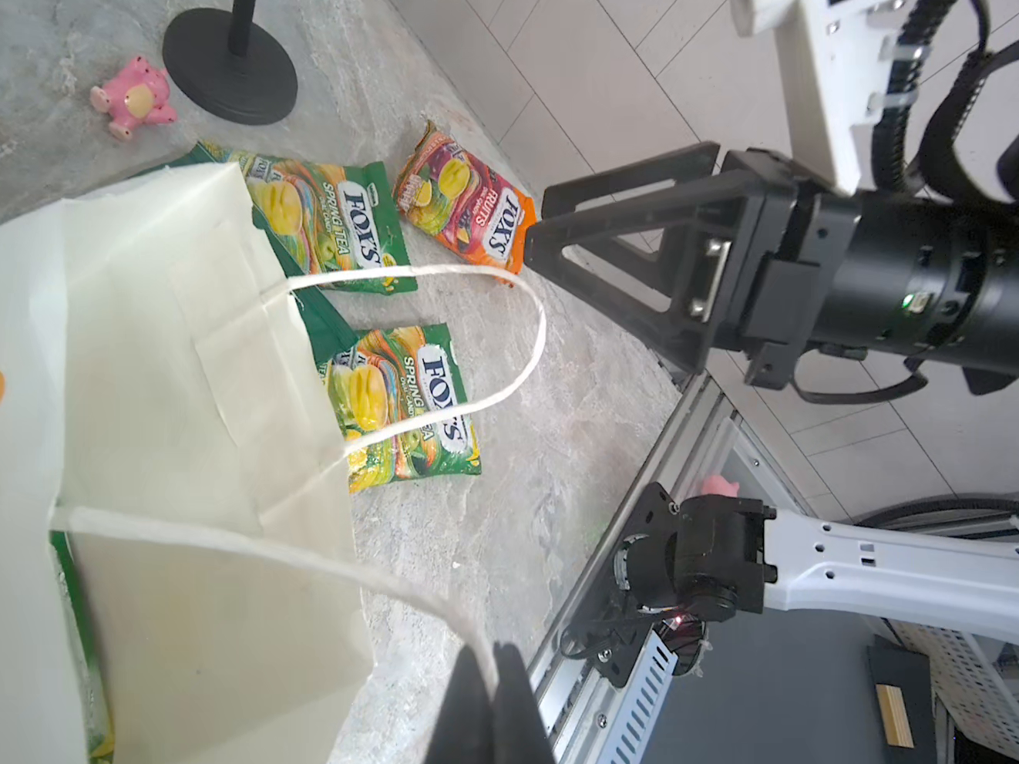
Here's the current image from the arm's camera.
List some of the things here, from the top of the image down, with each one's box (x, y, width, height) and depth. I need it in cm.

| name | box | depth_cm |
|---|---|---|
| pink pig toy | [90, 56, 87, 85] | 40.8 |
| orange candy packet | [395, 121, 141, 152] | 53.9 |
| green candy packet | [184, 141, 232, 153] | 46.1 |
| green candy packet | [319, 324, 162, 169] | 43.1 |

